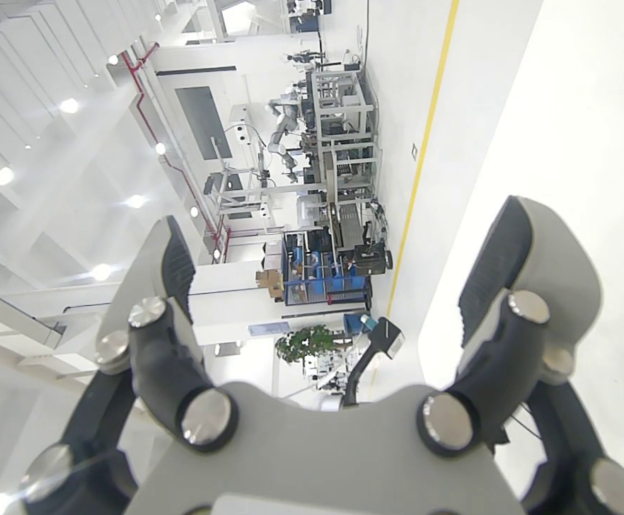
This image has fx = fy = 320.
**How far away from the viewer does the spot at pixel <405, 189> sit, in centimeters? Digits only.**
309.4

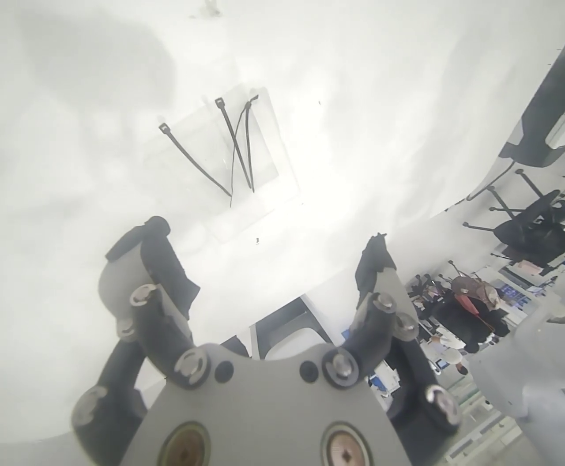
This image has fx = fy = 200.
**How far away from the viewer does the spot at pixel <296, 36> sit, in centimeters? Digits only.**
15.2

